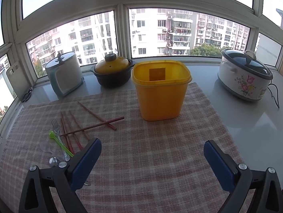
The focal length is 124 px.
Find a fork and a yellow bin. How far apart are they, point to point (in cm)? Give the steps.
Fork: pixel (57, 131), depth ≈ 31.6 cm
Yellow bin: pixel (160, 92), depth ≈ 27.6 cm
Offset in the image plane ≈ 35.5 cm
Depth offset = 31.6 − 27.6 = 4.0 cm
Distance = √(offset in the image plane² + depth offset²) = √(35.5² + 4.0²) = 35.7 cm
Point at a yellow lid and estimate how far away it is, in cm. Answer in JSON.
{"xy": [112, 65], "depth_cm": 43.8}
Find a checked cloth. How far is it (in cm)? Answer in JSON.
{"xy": [150, 164], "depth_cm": 26.1}
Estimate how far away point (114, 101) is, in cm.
42.4
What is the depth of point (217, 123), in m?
0.338
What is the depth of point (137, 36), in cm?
57.2
